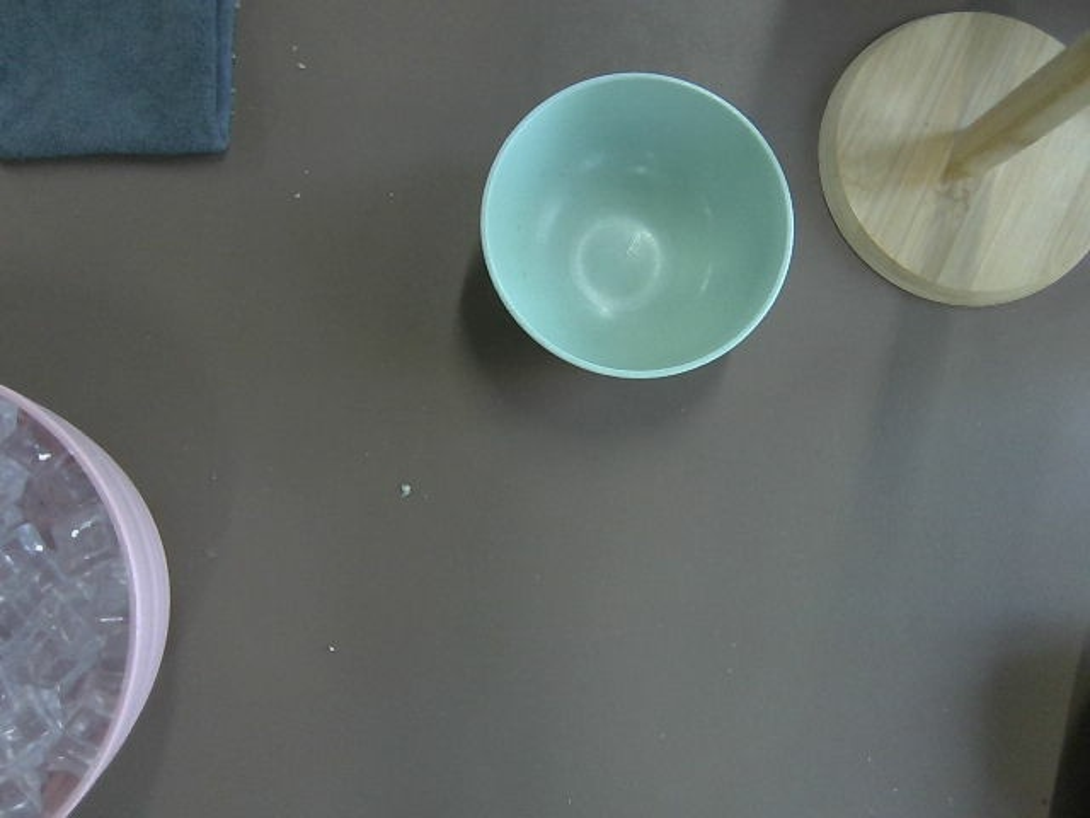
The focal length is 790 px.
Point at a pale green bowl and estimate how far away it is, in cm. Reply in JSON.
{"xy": [637, 225], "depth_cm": 38.4}
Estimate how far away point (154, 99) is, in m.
0.386
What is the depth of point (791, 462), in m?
0.387
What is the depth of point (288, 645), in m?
0.375
